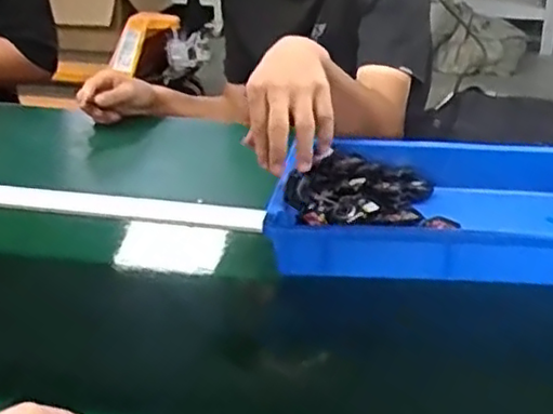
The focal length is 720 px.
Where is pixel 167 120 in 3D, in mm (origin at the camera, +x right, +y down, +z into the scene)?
(-188, -151, 1286)

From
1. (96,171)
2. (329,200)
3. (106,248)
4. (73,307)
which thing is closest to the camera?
(329,200)

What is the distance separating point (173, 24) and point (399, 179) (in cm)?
216.0

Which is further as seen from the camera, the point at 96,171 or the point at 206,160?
the point at 206,160

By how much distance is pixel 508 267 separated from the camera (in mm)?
703

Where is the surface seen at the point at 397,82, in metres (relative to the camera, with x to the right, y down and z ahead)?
(0.169, -0.174, 0.994)

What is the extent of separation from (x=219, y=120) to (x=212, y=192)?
0.17 metres

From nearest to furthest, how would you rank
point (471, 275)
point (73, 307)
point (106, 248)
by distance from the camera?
1. point (471, 275)
2. point (106, 248)
3. point (73, 307)

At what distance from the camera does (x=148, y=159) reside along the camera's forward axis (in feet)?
4.29

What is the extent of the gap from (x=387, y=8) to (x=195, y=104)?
1.441ft

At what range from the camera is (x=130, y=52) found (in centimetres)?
275.9

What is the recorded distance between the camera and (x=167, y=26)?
2876 mm

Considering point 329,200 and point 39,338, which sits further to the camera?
point 39,338

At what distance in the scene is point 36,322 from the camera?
1488mm

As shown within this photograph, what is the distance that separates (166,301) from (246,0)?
0.73 meters

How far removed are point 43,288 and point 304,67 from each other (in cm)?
85.1

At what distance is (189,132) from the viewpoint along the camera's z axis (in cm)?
134.4

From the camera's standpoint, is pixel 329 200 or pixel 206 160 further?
pixel 206 160

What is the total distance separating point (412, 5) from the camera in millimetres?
1032

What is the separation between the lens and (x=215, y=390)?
1195 mm

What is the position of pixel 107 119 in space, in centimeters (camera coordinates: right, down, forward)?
(-26.0, -13.7, 116.7)

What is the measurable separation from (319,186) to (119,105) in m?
0.44

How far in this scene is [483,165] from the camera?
89.7 centimetres
